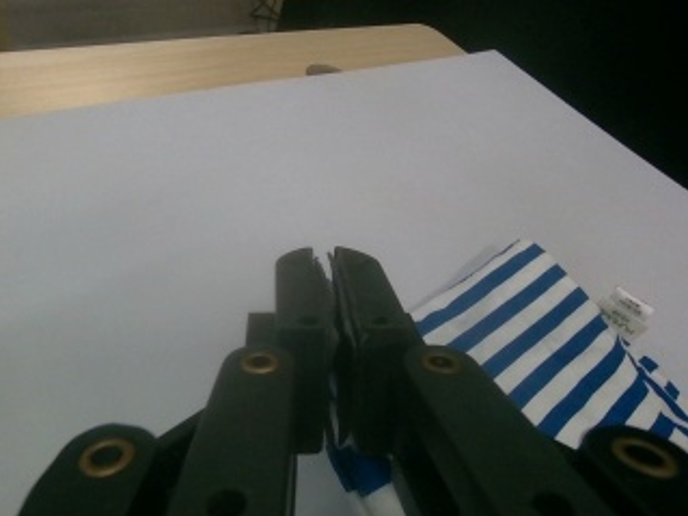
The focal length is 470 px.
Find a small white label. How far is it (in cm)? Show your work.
Pixel: (628, 311)
Edges: (613, 325), (637, 297)
Size in the image = sqrt((637 - 613)^2 + (325 - 297)^2) = 37 px
True size ≈ 2.2 cm
Depth = focal length * true size / size in the image = 470 * 2.2 / 37 = 27.9 cm
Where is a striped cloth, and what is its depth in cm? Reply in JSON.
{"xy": [544, 333], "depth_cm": 26.8}
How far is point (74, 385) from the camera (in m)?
0.190
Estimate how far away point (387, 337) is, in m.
0.077
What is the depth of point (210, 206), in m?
0.272
